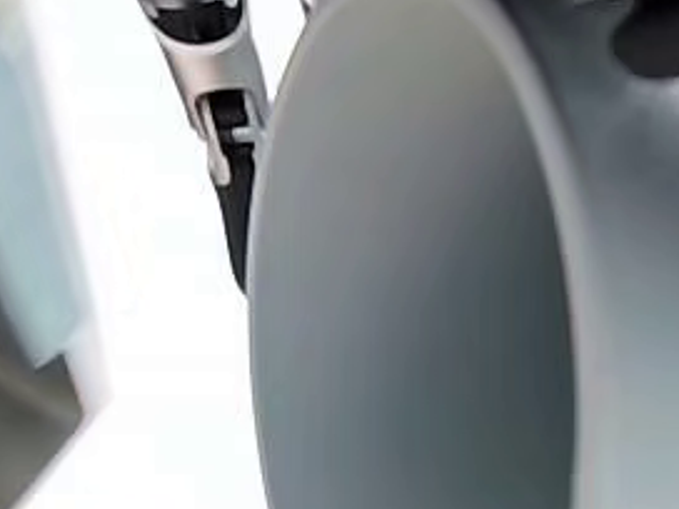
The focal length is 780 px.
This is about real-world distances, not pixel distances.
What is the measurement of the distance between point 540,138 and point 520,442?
7.5 cm

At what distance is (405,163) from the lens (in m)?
0.115

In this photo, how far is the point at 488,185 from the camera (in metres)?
0.119

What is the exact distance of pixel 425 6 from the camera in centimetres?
8.8

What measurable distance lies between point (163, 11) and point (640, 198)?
0.089 meters

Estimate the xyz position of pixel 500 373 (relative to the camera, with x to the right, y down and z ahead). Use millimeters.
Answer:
(27, 20, 126)

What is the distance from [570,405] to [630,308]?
69mm

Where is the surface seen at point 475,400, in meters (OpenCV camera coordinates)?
(0.022, 0.024, 0.126)

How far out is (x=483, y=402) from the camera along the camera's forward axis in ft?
0.413

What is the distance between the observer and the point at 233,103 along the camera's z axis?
0.520ft

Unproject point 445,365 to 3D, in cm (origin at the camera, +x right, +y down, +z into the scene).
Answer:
(1.7, 1.8, 12.7)

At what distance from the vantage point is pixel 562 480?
0.397ft

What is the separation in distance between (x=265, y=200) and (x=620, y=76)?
6.7cm

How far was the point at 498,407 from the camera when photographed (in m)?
0.126

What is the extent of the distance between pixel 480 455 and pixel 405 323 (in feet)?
0.083

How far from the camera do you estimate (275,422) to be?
0.129 metres

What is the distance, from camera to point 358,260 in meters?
0.124
